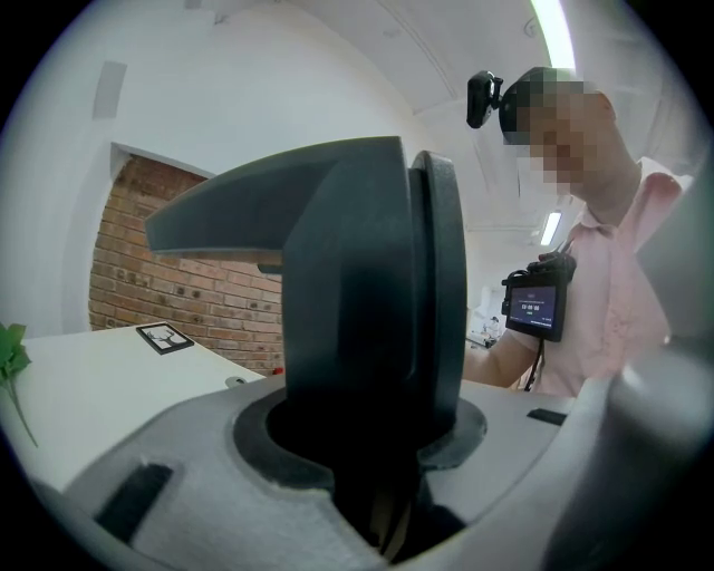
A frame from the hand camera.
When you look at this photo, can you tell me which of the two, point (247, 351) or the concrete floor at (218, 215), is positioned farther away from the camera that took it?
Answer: I don't see a concrete floor.
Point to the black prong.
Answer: (358, 301)
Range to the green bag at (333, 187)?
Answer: No green bag in view, so I can't say.
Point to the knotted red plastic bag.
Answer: I can't answer that: there isn't a knotted red plastic bag in the photo.
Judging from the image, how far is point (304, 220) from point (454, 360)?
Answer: It comes to 2.7 inches.
